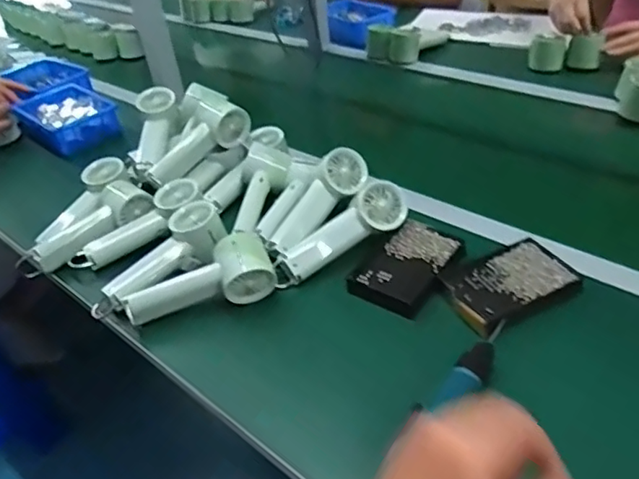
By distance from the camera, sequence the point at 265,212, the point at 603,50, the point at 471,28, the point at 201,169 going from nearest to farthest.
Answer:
the point at 265,212
the point at 201,169
the point at 603,50
the point at 471,28

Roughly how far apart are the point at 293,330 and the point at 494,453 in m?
0.438

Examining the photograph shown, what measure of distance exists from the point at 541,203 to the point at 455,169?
209 mm

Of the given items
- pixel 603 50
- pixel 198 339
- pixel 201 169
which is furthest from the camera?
pixel 603 50

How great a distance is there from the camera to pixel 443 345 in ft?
2.542

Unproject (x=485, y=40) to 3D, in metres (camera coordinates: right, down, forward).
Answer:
(0.395, -0.474, 1.352)

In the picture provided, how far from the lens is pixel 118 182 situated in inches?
33.19

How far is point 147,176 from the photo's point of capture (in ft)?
2.814

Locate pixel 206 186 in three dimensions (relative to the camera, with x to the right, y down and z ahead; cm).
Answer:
(-17.4, -8.2, 87.6)

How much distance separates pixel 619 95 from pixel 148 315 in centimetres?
86.9

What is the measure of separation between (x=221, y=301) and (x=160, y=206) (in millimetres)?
185

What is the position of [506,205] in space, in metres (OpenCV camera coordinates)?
(0.416, -0.075, 1.262)

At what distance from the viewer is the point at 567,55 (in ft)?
3.797

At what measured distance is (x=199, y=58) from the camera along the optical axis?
221.3 centimetres

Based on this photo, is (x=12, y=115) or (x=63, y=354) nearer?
(x=12, y=115)

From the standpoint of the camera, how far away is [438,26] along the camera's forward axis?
4.767 ft

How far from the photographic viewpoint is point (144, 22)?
1.179 m

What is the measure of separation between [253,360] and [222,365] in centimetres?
4.0

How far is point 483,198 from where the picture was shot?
4.120ft

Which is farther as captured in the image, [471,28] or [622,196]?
[471,28]

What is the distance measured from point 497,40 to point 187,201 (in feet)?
3.079

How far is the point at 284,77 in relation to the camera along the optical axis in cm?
216.7

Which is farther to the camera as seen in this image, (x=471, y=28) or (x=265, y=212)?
(x=471, y=28)
